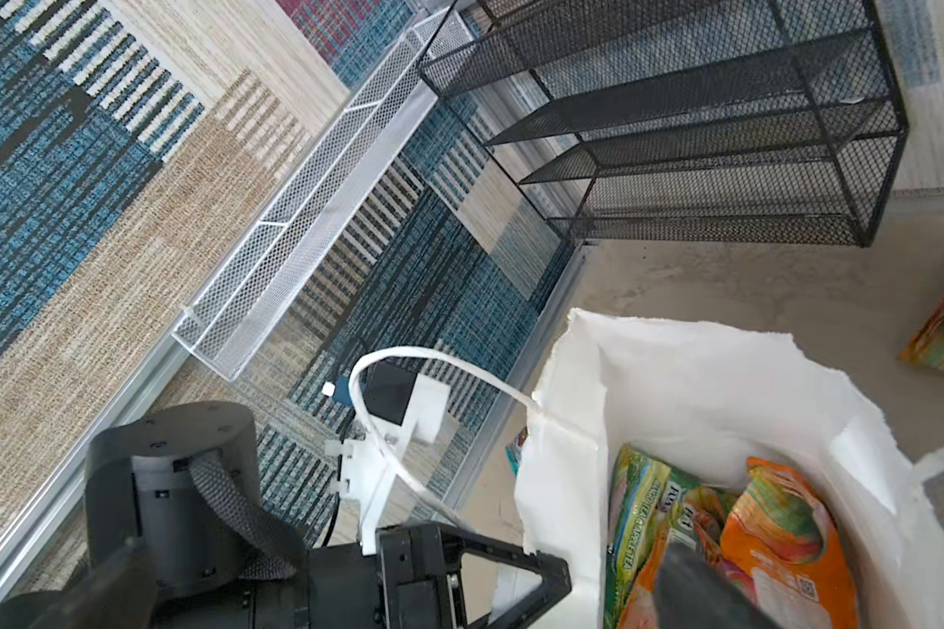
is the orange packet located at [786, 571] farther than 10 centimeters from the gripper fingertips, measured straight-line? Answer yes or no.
yes
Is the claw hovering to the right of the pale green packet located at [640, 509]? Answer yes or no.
no
